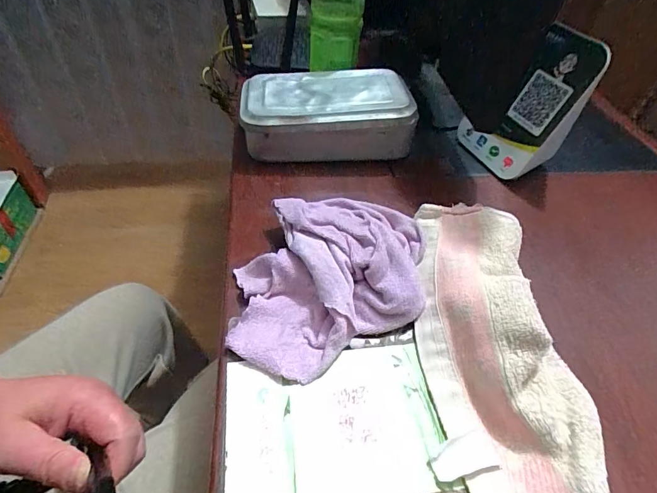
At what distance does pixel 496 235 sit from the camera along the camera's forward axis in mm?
351

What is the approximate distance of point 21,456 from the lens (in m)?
0.239

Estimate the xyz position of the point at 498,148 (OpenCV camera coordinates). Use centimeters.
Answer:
(20.2, -11.6, 47.2)

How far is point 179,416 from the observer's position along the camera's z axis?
48.0cm

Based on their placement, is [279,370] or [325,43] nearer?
[279,370]

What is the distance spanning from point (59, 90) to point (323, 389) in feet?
4.124

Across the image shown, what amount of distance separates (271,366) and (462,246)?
19.2cm

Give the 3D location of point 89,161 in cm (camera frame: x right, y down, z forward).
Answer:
(-78.9, -28.2, 130.0)

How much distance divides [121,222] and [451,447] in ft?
4.420

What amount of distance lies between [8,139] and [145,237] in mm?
471

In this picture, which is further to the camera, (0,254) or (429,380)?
(0,254)

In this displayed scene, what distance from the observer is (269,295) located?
0.333 meters

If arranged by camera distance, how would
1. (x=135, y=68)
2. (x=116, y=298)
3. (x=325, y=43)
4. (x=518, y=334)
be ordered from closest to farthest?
(x=518, y=334)
(x=325, y=43)
(x=116, y=298)
(x=135, y=68)

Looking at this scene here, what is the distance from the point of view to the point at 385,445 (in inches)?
10.57

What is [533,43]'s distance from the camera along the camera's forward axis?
54.5 centimetres

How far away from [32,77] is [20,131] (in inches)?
7.21

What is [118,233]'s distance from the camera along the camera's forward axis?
131.7 cm

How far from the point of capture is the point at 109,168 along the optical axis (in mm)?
1342

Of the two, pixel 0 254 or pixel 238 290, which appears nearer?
pixel 238 290

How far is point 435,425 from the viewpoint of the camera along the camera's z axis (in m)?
0.279

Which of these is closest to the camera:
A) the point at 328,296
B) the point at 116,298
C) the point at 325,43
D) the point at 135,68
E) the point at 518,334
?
the point at 518,334

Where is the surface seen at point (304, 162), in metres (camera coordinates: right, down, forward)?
(-0.028, -0.100, 0.469)
